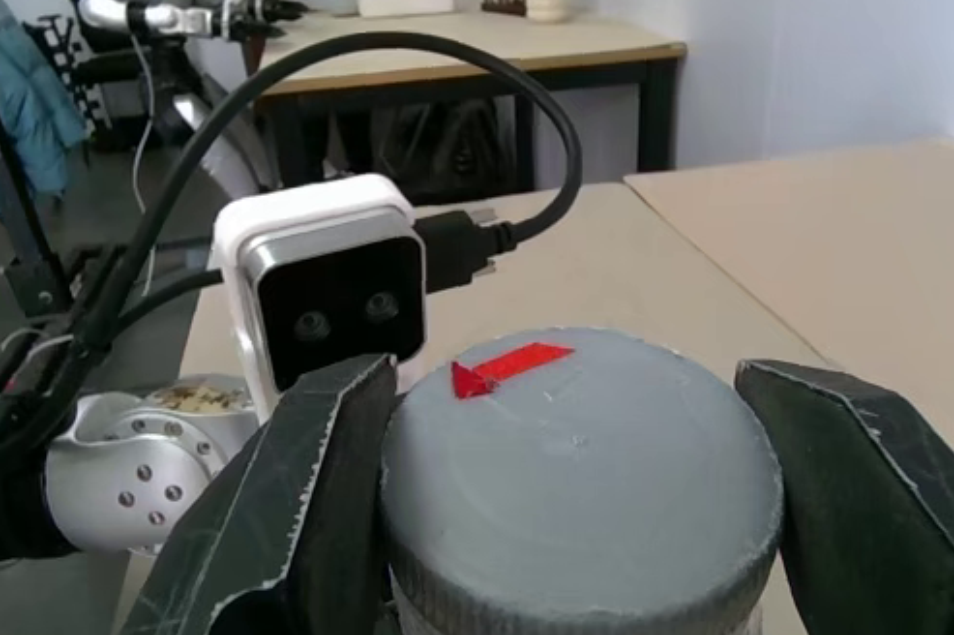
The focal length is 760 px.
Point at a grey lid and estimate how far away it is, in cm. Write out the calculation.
Pixel: (583, 514)
Edge pixels: (384, 505), (780, 505)
Span in pixels = 780 - 384 = 396 px
Actual span ≈ 4.3 cm
Distance from the camera = focal length * actual span / span in pixels = 760 * 4.3 / 396 = 8.3 cm
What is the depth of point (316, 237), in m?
0.173
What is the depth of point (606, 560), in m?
0.075
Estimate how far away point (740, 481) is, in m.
0.084
